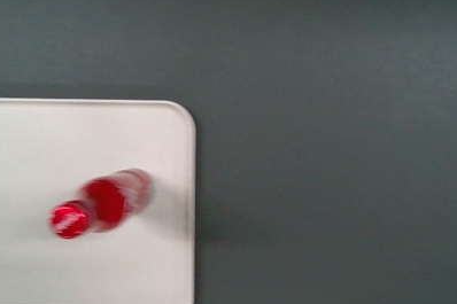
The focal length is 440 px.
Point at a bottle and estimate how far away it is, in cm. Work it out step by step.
Pixel: (108, 199)
Edges: (90, 181), (113, 227)
Size in pixels = √((113 − 90)² + (227 − 181)²) = 51 px
Real size ≈ 4.6 cm
Distance = focal length × real size ÷ size in pixels = 440 × 4.6 ÷ 51 = 39.7 cm
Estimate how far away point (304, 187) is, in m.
0.523
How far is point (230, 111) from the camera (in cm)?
51.3
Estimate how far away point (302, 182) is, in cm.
52.2
